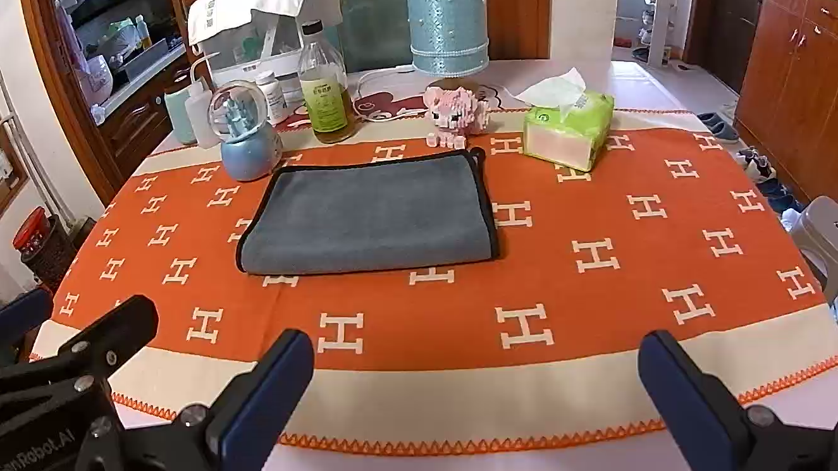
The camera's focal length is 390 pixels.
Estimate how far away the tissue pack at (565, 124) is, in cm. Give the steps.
True size ≈ 11.2 cm
Opposite edges: (526, 112), (605, 136)
Size in the image = √((605 - 526)² + (136 - 112)²) = 83 px
Distance from the camera = focal length · true size / size in the image = 390 · 11.2 / 83 = 52.6 cm
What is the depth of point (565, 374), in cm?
30.9
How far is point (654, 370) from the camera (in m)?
0.10
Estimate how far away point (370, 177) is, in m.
0.50
